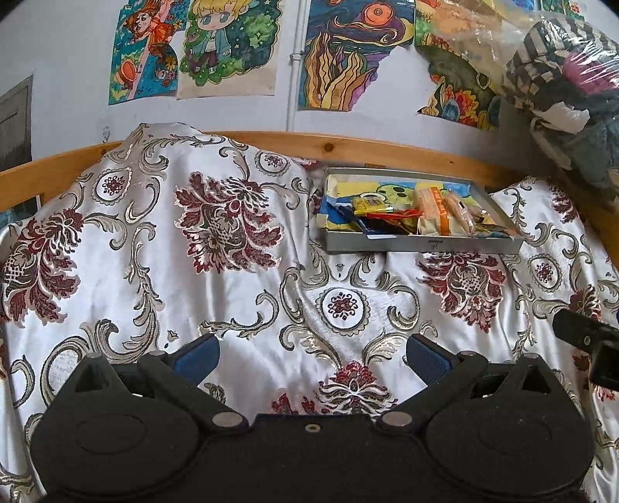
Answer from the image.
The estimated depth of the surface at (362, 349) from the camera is 0.30 m.
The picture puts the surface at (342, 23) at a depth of 0.50 m.
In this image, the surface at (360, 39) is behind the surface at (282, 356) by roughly 0.24 m.
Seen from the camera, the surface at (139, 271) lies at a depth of 0.28 m.
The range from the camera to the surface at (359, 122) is 0.62 m.
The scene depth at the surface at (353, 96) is 0.59 m.
